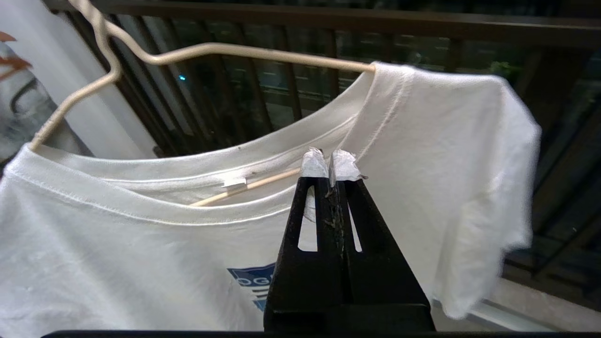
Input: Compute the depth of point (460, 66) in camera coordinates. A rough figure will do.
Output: ~0.60 m
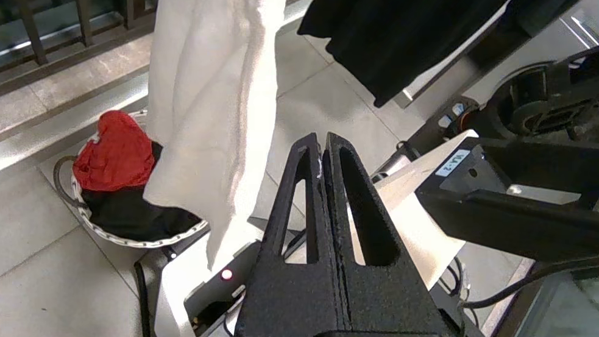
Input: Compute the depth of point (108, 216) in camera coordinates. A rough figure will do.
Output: ~0.90 m
